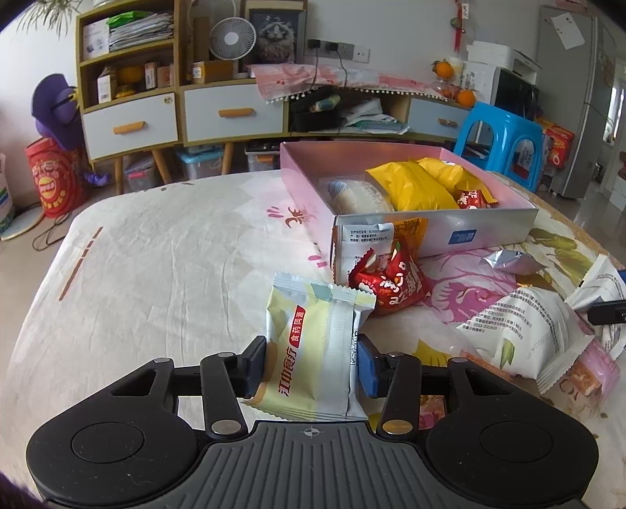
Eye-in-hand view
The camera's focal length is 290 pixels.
the point at (506, 401) camera range	61 mm
the point at (298, 390) z-depth	114 mm
spatial distance the pale green-and-white snack packet @ (313, 345) to the open pink box @ (489, 231)	222 mm
proximity winner the floral tablecloth @ (157, 251) vs the red triangular snack pouch @ (391, 280)	the red triangular snack pouch
